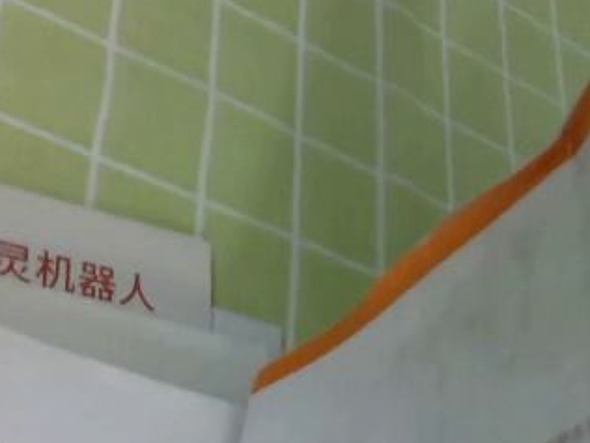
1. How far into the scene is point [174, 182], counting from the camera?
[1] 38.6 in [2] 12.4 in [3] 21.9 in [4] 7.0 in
2
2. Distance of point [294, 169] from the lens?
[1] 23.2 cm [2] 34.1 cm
2
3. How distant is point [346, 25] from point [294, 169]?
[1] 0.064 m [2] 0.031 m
1
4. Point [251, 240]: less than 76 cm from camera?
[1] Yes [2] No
1
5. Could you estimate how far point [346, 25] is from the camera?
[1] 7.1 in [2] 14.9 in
2
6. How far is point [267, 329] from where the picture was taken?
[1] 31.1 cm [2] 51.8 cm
1
